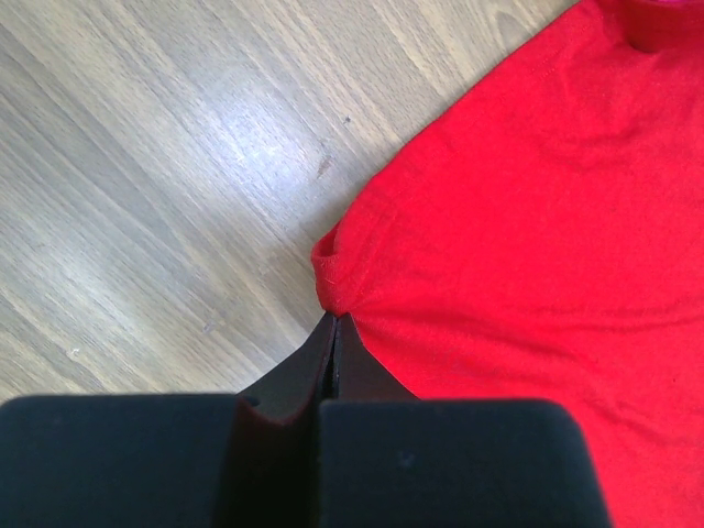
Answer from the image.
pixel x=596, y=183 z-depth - 0.26 m
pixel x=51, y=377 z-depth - 0.20 m
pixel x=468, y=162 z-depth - 0.24 m
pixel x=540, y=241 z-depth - 0.26 m
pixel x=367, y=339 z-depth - 0.23 m
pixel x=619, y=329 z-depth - 0.28 m
